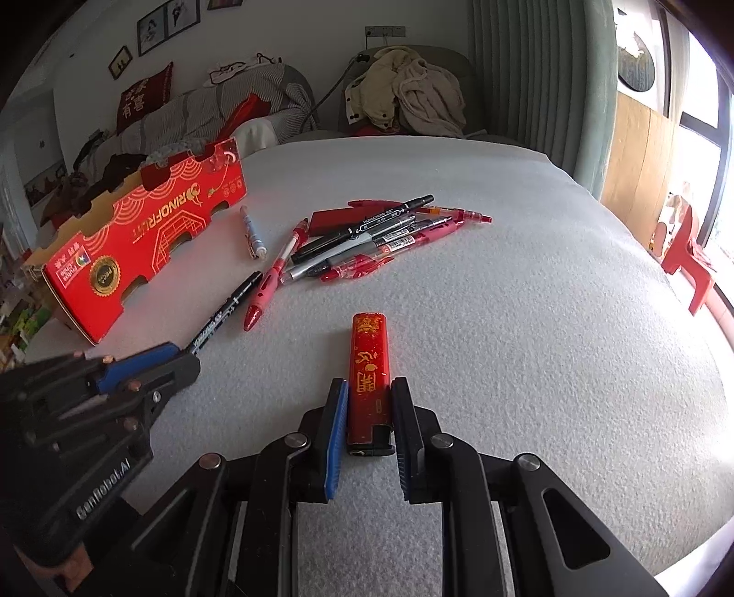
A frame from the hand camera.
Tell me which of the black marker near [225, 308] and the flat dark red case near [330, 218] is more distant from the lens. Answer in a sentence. Of the pair the black marker near [225, 308] and the flat dark red case near [330, 218], the one farther out is the flat dark red case.
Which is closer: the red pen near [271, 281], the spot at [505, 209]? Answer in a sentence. The red pen near [271, 281] and the spot at [505, 209] differ in depth, and the closer of them is the red pen near [271, 281].
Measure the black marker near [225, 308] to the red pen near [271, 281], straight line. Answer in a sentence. Going straight from the black marker near [225, 308] to the red pen near [271, 281] covers 3.7 centimeters.
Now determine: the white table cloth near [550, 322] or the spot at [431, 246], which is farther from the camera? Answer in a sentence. When the white table cloth near [550, 322] and the spot at [431, 246] are compared by camera distance, the farther is the spot at [431, 246].
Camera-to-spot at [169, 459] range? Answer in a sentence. From the lens, the spot at [169, 459] is about 10.2 centimeters away.
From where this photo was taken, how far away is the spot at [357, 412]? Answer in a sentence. The distance from the camera to the spot at [357, 412] is 11.0 centimeters.
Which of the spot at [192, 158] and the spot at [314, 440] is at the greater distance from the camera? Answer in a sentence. Seen from the camera, of the spot at [192, 158] and the spot at [314, 440] the further one is the spot at [192, 158].
